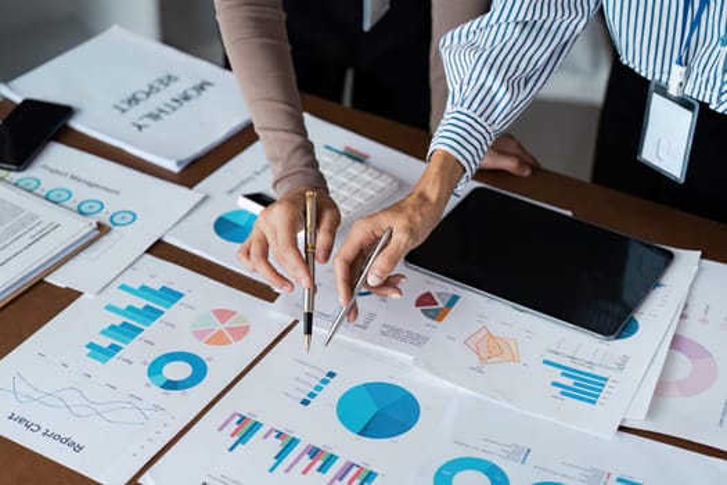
The actual distance between the black pen on desk located at (309, 265) and point (510, 360) is close to 0.20 metres.
From the viewpoint of this photo, the id badge holder located at (668, 132) is 1.49 metres away.
The camera sees the black pen on desk located at (309, 265) at a depth of 1.37 metres.
